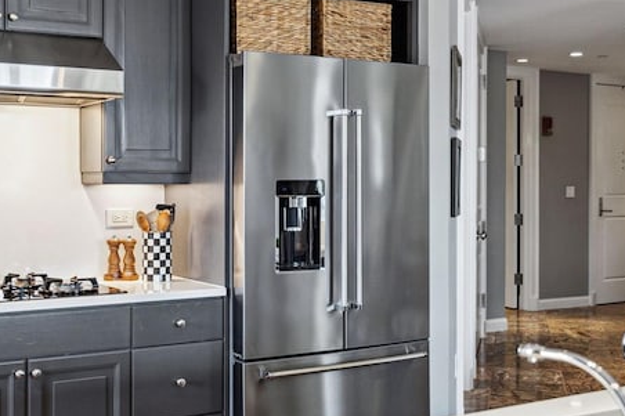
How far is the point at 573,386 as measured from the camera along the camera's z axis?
5626mm

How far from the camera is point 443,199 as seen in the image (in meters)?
3.96

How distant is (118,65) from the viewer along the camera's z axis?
3424mm

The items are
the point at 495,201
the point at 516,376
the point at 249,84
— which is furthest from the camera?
the point at 495,201

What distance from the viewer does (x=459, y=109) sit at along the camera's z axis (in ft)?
14.5

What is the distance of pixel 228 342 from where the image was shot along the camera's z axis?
347cm

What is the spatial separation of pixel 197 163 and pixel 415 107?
946mm

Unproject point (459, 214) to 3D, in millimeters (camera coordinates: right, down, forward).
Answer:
(720, 34, 4387)

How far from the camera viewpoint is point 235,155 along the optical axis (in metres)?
3.42

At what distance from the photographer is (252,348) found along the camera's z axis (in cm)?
340

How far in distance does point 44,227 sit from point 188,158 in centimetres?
66

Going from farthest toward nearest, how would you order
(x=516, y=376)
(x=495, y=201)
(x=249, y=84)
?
1. (x=495, y=201)
2. (x=516, y=376)
3. (x=249, y=84)

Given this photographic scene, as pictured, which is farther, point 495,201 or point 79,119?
point 495,201

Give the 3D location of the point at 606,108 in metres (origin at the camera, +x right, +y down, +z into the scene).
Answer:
(3.11, -1.05, 9.52)

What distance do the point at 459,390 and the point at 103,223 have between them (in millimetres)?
1865

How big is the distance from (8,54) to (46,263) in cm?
93

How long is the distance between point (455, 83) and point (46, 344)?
220 cm

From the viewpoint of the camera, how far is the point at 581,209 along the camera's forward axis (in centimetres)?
930

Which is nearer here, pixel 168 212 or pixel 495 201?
pixel 168 212

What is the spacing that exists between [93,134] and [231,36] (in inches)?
27.1

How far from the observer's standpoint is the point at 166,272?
3.77m

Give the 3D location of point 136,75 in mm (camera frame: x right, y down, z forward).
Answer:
(-706, -532, 3579)

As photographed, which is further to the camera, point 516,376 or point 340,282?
point 516,376
